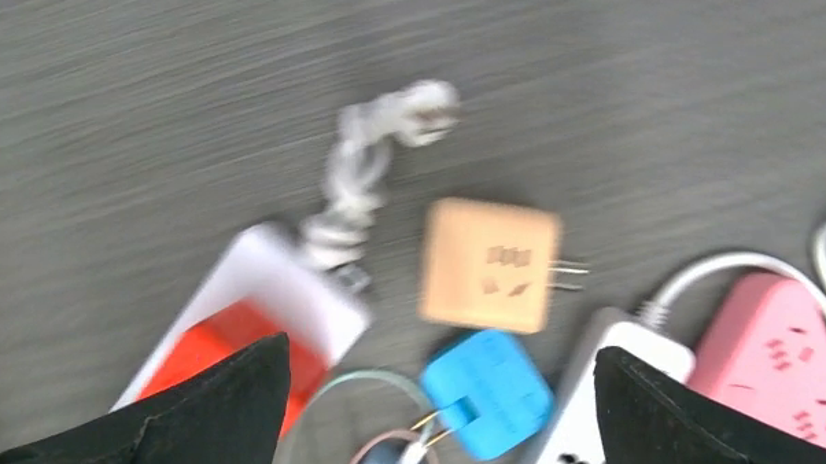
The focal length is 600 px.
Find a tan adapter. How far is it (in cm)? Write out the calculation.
Pixel: (487, 265)
Endpoints: (423, 258), (556, 274)
Size in pixels = √((556 - 423)² + (274 - 258)²) = 134 px
Actual size ≈ 6.1 cm
Distance from the camera = focal length × actual size / size in pixels = 600 × 6.1 / 134 = 27.3 cm
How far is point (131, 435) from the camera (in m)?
0.086
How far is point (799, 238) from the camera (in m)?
0.320
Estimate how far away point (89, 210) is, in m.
0.328
